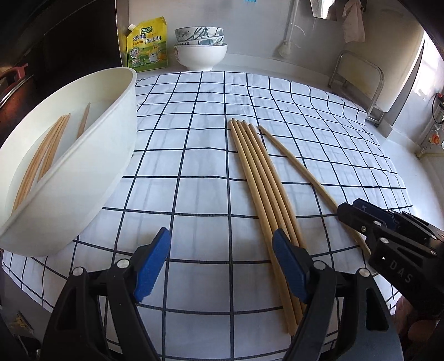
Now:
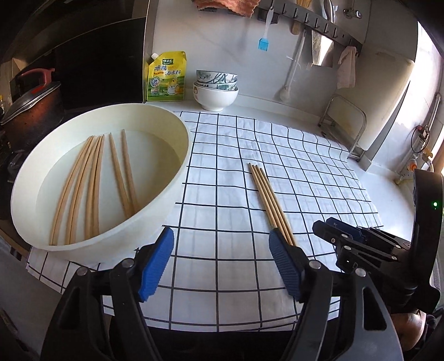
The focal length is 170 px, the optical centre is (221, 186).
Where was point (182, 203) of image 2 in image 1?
[134, 177]
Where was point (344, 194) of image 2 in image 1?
[367, 162]
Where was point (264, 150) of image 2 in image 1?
[259, 104]
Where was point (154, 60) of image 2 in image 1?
[132, 31]
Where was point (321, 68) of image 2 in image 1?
[324, 21]
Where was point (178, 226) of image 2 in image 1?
[124, 208]
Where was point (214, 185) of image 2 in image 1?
[182, 148]
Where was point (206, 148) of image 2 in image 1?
[180, 107]
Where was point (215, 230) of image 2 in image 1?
[171, 212]
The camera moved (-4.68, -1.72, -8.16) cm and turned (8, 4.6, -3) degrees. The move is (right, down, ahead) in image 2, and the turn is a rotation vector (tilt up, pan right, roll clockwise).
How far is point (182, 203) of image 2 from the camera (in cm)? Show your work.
Same point in image 1: (134, 177)
Lens distortion: too large to triangulate
Estimated depth ≈ 23.2 cm
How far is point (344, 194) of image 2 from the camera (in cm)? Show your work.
Same point in image 1: (367, 162)
Lens distortion: too large to triangulate
Estimated depth ≈ 31.2 cm
